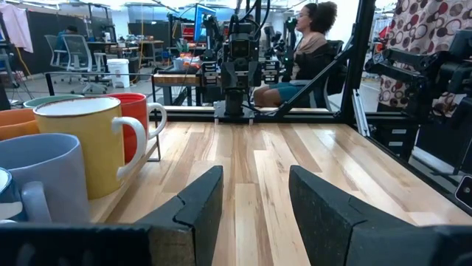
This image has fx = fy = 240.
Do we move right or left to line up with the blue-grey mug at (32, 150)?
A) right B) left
B) left
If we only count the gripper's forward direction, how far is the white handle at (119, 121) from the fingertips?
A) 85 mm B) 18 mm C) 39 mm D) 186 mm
D) 186 mm
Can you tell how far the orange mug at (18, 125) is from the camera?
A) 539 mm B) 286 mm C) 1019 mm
B) 286 mm
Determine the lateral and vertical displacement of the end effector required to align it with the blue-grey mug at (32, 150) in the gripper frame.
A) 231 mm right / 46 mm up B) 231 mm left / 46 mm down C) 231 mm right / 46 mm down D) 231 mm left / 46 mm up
B) 231 mm left / 46 mm down
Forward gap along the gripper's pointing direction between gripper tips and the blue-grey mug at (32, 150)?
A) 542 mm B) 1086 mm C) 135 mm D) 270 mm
C) 135 mm
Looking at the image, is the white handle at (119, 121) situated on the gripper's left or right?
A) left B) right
A) left
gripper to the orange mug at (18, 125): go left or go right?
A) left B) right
A) left
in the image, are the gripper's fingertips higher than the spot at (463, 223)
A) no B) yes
B) yes
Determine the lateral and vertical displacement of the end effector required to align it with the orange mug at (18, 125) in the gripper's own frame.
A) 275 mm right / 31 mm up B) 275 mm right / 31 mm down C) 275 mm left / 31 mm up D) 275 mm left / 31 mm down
D) 275 mm left / 31 mm down
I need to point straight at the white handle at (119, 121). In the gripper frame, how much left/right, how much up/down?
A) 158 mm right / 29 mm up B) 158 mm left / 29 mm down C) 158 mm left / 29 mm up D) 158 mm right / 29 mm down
B) 158 mm left / 29 mm down
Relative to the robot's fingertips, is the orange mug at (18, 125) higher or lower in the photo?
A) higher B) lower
A) higher
